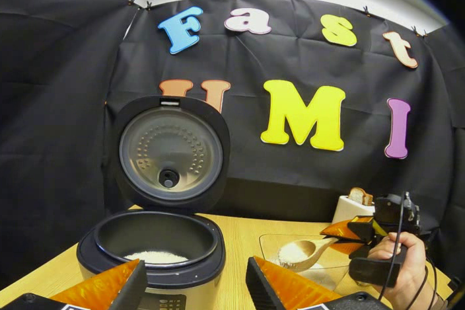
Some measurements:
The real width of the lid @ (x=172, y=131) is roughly 19.8 centimeters.
